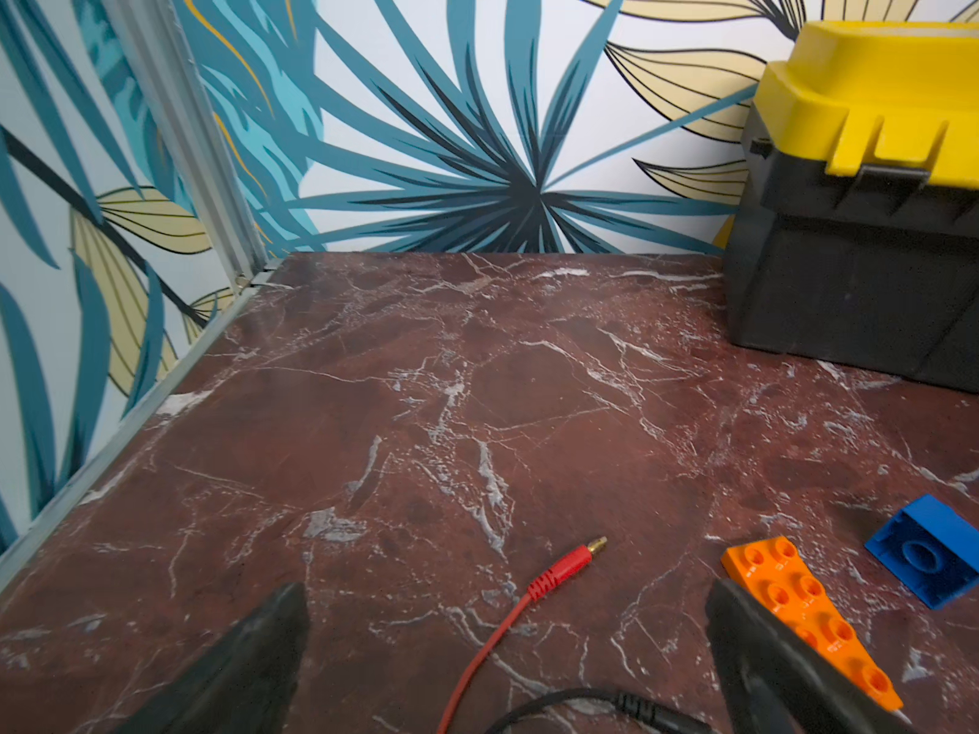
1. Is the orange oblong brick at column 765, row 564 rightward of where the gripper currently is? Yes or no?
yes
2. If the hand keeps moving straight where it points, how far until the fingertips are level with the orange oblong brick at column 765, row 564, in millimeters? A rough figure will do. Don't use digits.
sixty-five millimetres
